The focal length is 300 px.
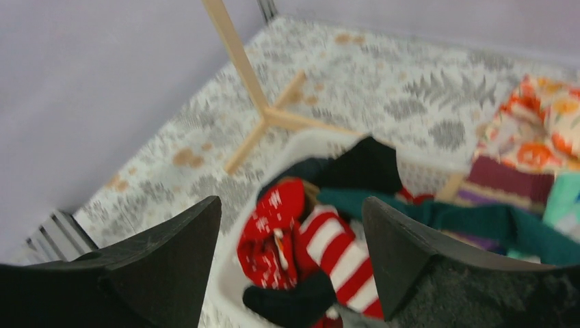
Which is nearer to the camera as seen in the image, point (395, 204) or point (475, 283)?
point (475, 283)

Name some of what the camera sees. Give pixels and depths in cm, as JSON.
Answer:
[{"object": "black sock", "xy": [362, 167], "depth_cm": 36.0}, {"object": "dark teal sock", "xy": [438, 219], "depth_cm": 27.3}, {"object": "red-white striped sock", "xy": [335, 253], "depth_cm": 24.8}]

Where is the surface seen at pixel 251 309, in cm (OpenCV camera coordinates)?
(-4.5, 15.5, 32.2)

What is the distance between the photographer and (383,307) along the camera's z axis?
0.117 metres

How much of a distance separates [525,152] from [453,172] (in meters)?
0.151

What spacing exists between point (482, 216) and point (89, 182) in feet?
2.409

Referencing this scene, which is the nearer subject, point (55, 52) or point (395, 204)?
point (395, 204)

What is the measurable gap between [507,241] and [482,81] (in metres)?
0.396

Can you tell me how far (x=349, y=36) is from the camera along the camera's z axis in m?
0.689

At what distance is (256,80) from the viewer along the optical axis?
515mm

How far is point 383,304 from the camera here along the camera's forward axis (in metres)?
0.116

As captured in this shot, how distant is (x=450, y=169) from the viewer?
1.121ft

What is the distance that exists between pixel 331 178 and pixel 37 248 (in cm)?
61.2

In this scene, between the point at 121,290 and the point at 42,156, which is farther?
the point at 42,156

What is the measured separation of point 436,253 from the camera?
0.250 ft

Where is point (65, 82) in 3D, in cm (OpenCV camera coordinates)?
(-42.5, -15.9, 54.6)

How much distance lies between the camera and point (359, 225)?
285mm

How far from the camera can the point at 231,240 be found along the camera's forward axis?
0.363 m
